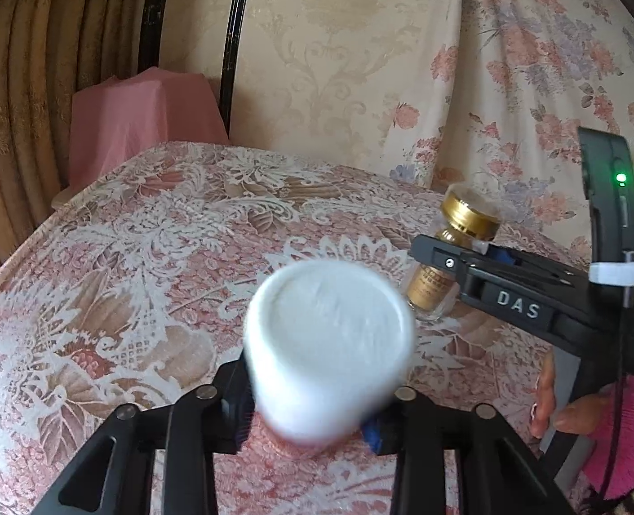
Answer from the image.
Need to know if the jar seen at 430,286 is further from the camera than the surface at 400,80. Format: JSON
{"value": false}

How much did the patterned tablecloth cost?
Can't tell from the photo.

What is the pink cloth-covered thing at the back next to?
It is next to the striped brownish curtain on the left.

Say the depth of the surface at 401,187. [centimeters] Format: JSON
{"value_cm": 41.6}

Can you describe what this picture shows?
A black gripper holds a white-topped container over a table with a floral lace-patterned cloth, while a second gripper marked DAS, held by a person's hand, grasps a small gold-capped bottle in front of floral curtains.

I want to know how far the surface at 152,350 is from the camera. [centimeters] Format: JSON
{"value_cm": 14.5}

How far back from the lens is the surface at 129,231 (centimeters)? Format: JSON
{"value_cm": 22.6}

